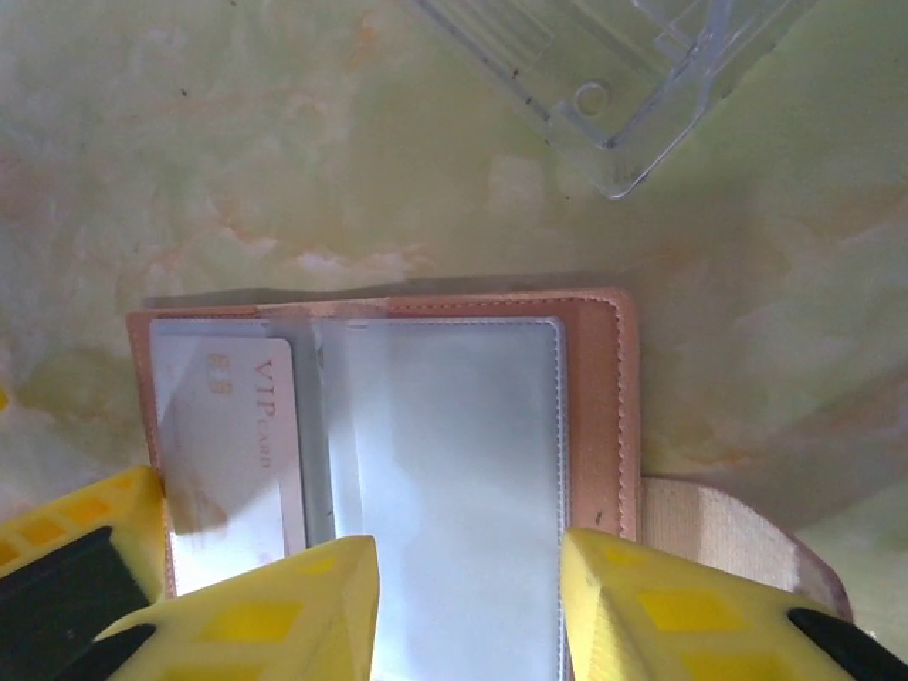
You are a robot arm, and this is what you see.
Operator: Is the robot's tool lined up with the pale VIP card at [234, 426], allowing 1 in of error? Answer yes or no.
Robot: No.
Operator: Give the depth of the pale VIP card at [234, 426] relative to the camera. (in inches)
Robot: 6.3
